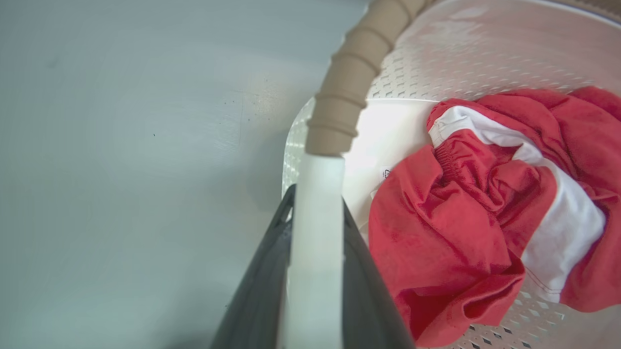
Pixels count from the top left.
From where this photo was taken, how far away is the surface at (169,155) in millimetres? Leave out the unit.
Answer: 233
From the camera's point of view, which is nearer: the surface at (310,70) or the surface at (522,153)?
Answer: surface at (522,153)
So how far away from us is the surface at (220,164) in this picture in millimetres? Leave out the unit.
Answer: 243
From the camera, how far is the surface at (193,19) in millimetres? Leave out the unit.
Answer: 229
